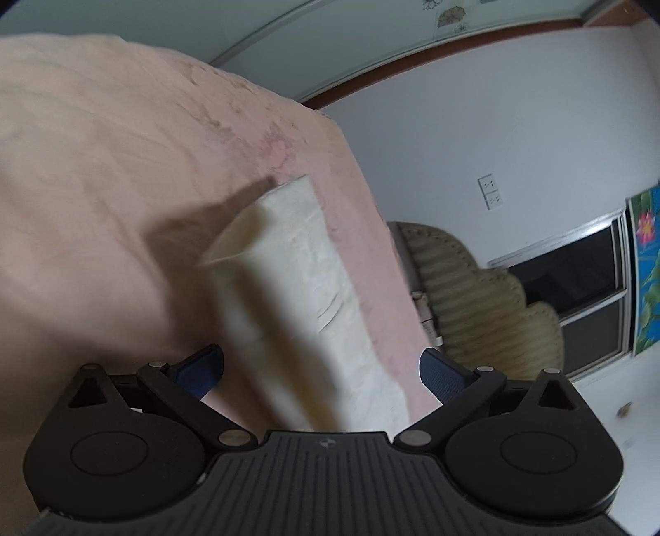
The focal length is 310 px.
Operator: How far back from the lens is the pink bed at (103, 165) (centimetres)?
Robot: Depth: 11.9 cm.
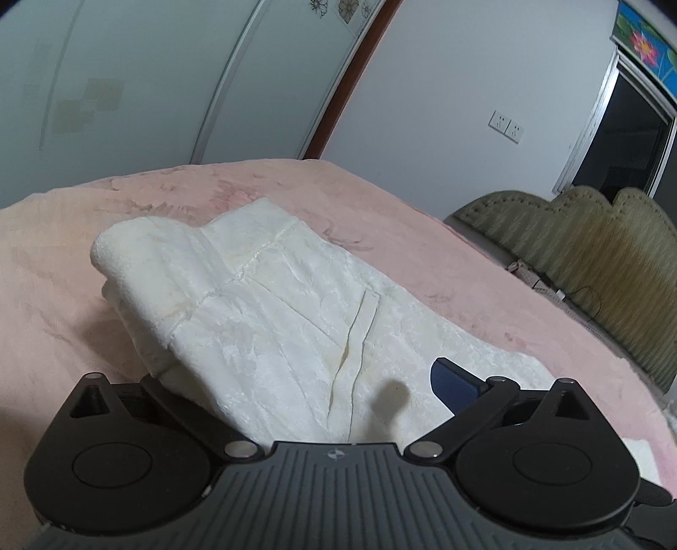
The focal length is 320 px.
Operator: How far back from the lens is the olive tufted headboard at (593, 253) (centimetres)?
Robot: Depth: 126.4 cm.
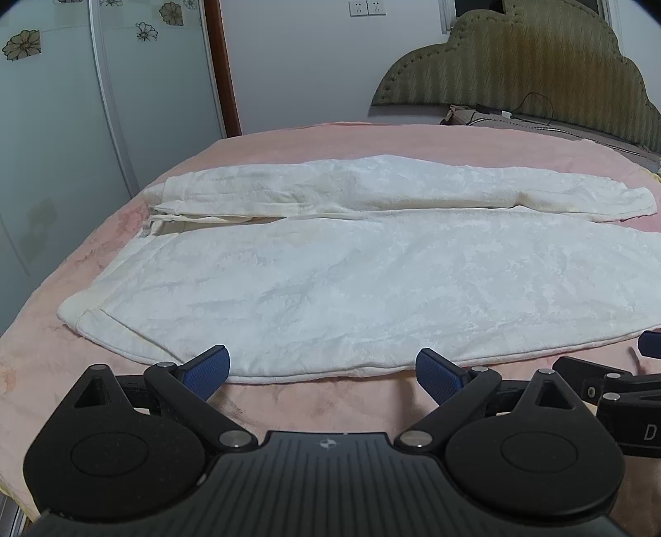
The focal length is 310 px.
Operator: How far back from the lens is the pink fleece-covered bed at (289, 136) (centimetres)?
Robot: Depth: 59.6 cm.
